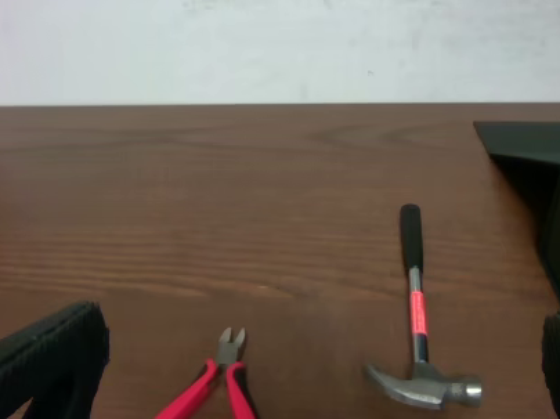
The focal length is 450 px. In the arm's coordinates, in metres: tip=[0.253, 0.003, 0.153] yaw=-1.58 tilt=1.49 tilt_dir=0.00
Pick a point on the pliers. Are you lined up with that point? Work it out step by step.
Pliers: pixel (235, 382)
Spot straight below the gripper: below the picture
Offset right in the picture ≈ -0.054 m
Offset up in the picture ≈ 0.090 m
Picture right, in the arm's axes = (cos(yaw), sin(yaw)) = (cos(-1.58), sin(-1.58)) = (-0.009, -1.000)
Picture up, in the arm's axes = (-sin(yaw), cos(yaw)) = (1.000, -0.009)
Move = offset right × picture right + offset up × picture up = -0.054 × (-0.009, -1.000) + 0.090 × (1.000, -0.009) = (0.090, 0.053) m
Target = tip + move = (0.253, 0.003) + (0.090, 0.053) = (0.343, 0.056) m
Length of the move = √(0.090² + 0.053²) = 0.104 m
Lined up (within 0.02 m)? 0.104 ≥ 0.02, so no
